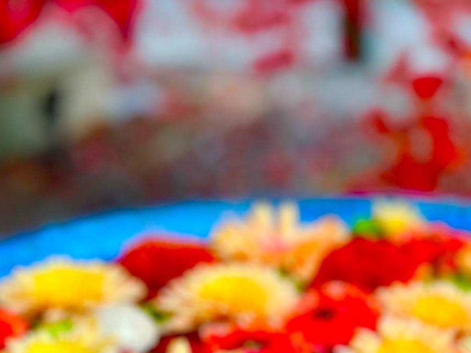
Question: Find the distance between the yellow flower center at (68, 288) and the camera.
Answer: 73.6 cm

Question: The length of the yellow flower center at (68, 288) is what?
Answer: 2.9 cm

